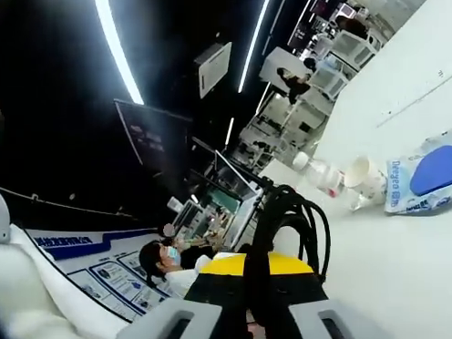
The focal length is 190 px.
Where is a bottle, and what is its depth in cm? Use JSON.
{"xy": [318, 172], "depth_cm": 35.7}
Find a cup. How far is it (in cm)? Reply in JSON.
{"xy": [364, 178], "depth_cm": 27.7}
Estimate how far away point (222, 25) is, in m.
2.69
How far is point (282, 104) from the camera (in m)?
4.98
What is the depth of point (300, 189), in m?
0.83
